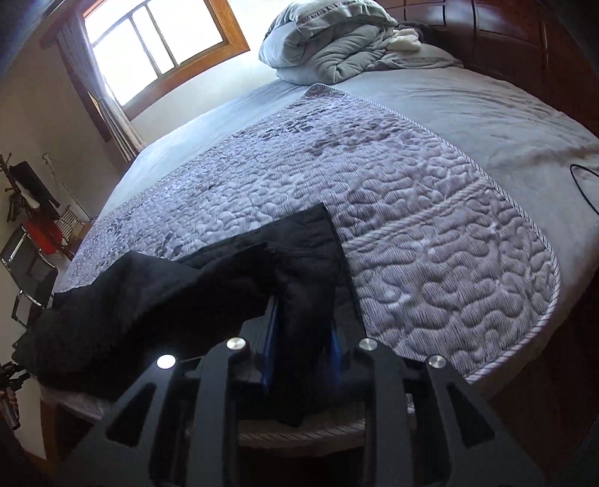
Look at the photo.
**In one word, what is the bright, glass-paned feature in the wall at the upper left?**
Window

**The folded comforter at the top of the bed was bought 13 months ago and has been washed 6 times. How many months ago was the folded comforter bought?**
The folded comforter was bought 13 months ago.

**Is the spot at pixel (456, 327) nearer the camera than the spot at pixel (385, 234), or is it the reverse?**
Comparing how far the spot at pixel (456, 327) and the spot at pixel (385, 234) are from the camera, the nearer is the spot at pixel (456, 327).

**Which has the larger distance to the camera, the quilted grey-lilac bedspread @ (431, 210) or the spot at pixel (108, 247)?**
Measured from the camera, the farther of the quilted grey-lilac bedspread @ (431, 210) and the spot at pixel (108, 247) is the spot at pixel (108, 247).

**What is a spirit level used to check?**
A spirit level is used to check whether a surface is perfectly horizontal or vertical.

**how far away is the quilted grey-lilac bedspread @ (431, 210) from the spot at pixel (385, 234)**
As the crow flies, the spot at pixel (385, 234) to the quilted grey-lilac bedspread @ (431, 210) is 6.2 cm.

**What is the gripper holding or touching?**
A piece of black fabric

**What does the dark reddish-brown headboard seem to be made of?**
The headboard seems to be made of wood.

